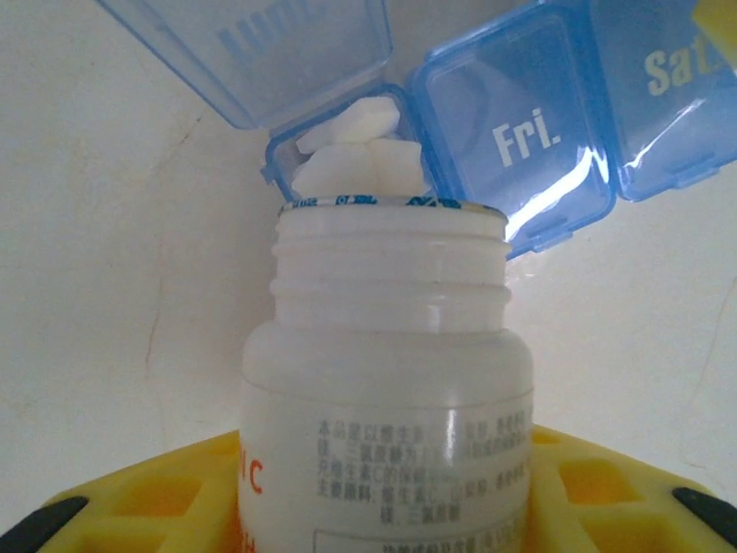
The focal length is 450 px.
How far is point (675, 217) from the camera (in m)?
0.107
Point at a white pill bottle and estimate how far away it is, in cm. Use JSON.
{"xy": [387, 396], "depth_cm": 5.2}
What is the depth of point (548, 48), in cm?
7.3
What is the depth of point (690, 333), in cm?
12.0
